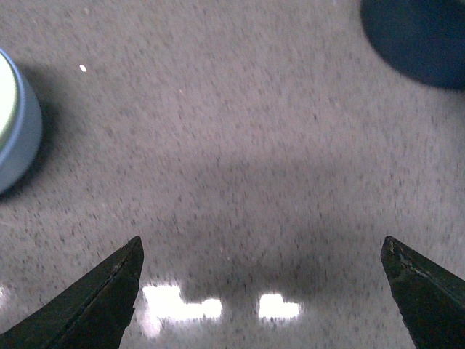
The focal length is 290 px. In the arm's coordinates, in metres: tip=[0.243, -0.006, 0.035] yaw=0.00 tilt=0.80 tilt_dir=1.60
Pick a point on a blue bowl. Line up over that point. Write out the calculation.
Blue bowl: pixel (17, 138)
Going straight down, the gripper lands at: (246, 252)
Error right in the picture ≈ -0.150 m
Error up in the picture ≈ 0.068 m
Picture right, in the arm's axes = (cos(yaw), sin(yaw)) = (cos(0.00), sin(0.00)) = (1.000, 0.000)
Picture up, in the arm's axes = (-sin(yaw), cos(yaw)) = (0.000, 1.000)
Move = error right × picture right + error up × picture up = -0.150 × (1.000, 0.000) + 0.068 × (0.000, 1.000) = (-0.150, 0.068) m
Target = tip + move = (0.243, -0.006) + (-0.150, 0.068) = (0.093, 0.062) m
Length of the move = √((-0.150)² + 0.068²) = 0.165 m
Lined up before moving (within 0.02 m)? 0.165 ≥ 0.02, so no
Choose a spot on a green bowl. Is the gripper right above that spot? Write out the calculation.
Green bowl: pixel (5, 99)
Going straight down, the gripper lands at: (246, 252)
Error right in the picture ≈ -0.155 m
Error up in the picture ≈ 0.091 m
Picture right, in the arm's axes = (cos(yaw), sin(yaw)) = (cos(0.00), sin(0.00)) = (1.000, 0.000)
Picture up, in the arm's axes = (-sin(yaw), cos(yaw)) = (0.000, 1.000)
Move = error right × picture right + error up × picture up = -0.155 × (1.000, 0.000) + 0.091 × (0.000, 1.000) = (-0.155, 0.091) m
Target = tip + move = (0.243, -0.006) + (-0.155, 0.091) = (0.088, 0.085) m
Length of the move = √((-0.155)² + 0.091²) = 0.180 m
Lined up (within 0.02 m)? 0.180 ≥ 0.02, so no
